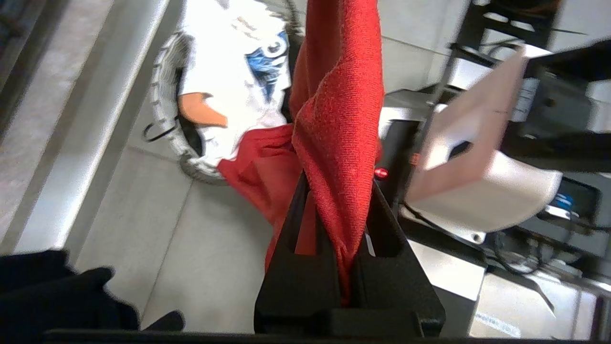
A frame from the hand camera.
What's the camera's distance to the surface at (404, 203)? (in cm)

Approx. 49.9 cm

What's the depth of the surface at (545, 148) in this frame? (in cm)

Approx. 23.5 cm

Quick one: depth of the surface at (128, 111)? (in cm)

Approx. 94.1 cm

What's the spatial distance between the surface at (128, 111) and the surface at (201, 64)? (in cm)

Approx. 43.8 cm

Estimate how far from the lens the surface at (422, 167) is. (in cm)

Approx. 47.8 cm

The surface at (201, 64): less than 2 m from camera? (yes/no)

Yes

